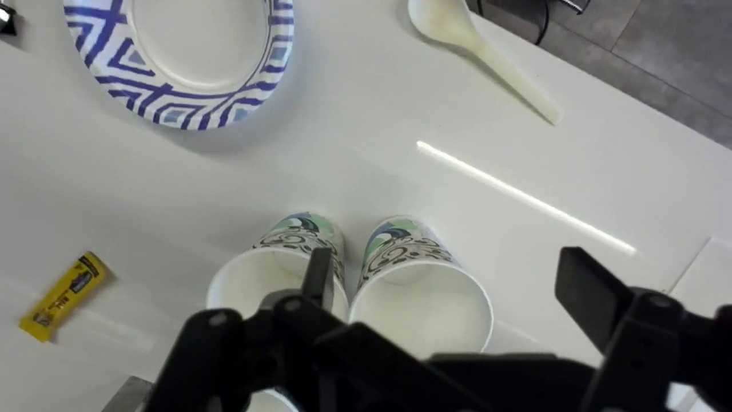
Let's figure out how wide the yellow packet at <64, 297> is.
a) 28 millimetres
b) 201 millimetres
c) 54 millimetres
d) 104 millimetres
a
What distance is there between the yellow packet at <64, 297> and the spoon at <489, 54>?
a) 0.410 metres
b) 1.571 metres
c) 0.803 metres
a
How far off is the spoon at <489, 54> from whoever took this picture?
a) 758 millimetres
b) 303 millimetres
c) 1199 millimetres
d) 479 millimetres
b
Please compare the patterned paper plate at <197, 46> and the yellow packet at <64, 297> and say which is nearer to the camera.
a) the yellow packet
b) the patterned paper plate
b
